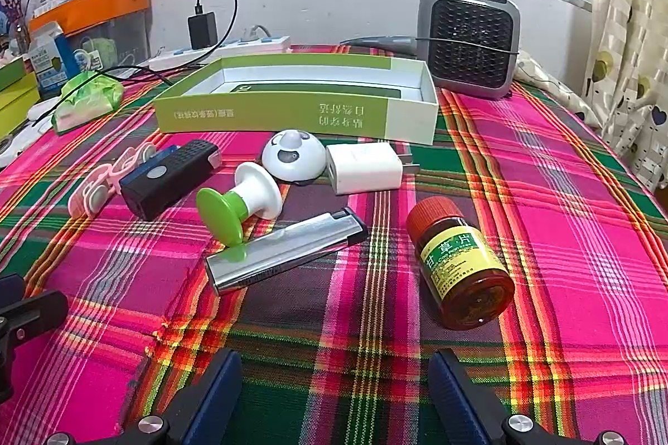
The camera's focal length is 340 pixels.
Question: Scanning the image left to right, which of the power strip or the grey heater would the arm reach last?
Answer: the grey heater

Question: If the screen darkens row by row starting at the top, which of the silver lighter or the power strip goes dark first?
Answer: the power strip

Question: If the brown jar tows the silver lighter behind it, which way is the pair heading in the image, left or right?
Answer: right

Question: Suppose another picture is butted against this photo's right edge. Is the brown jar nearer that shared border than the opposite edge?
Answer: yes

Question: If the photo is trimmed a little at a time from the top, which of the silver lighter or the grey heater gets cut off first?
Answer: the grey heater

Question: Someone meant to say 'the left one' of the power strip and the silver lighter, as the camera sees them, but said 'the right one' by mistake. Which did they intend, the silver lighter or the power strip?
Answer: the power strip

